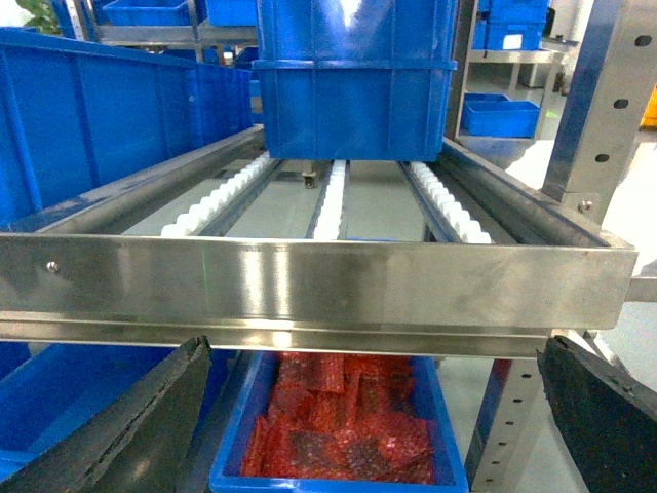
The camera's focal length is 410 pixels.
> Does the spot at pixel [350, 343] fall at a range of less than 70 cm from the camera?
Yes
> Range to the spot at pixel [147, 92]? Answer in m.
0.594 m from the camera.
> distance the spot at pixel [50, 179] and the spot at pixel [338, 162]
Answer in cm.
I get 46.3 cm.
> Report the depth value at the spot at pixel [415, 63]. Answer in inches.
26.8 in.
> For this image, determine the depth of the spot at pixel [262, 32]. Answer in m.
It's 0.685 m away.
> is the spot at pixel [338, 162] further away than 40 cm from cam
Yes
